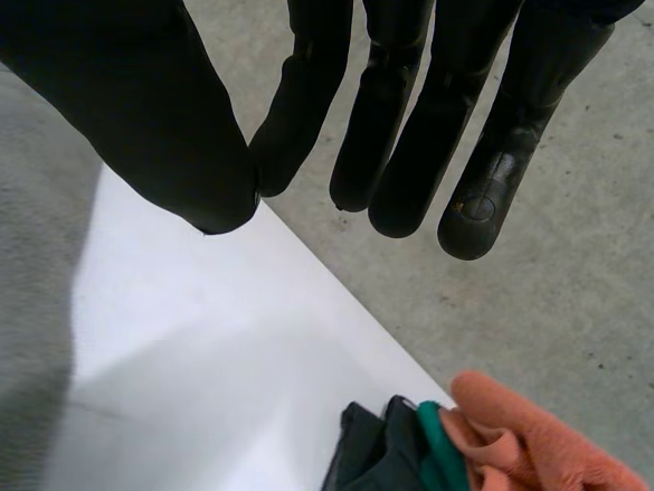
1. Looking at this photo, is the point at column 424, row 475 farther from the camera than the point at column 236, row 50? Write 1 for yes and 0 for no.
0
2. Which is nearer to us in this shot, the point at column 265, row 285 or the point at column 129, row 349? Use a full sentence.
Of the point at column 265, row 285 and the point at column 129, row 349, the camera is closer to the point at column 129, row 349.
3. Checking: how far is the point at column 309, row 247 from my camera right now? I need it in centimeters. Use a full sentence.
The distance between the lens and the point at column 309, row 247 is 75.2 centimetres.
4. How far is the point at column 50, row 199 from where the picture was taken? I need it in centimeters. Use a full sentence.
The point at column 50, row 199 has a depth from the camera of 36.4 centimetres.
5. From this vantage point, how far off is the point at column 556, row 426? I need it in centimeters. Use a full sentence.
The point at column 556, row 426 appears at a camera distance of 29.7 centimetres.
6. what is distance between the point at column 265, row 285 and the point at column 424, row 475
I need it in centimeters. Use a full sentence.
distance from the point at column 265, row 285 to the point at column 424, row 475 is roughly 26.8 centimetres
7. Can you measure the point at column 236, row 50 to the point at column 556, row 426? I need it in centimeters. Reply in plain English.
Straight-line distance, the point at column 236, row 50 to the point at column 556, row 426: 69.7 centimetres.
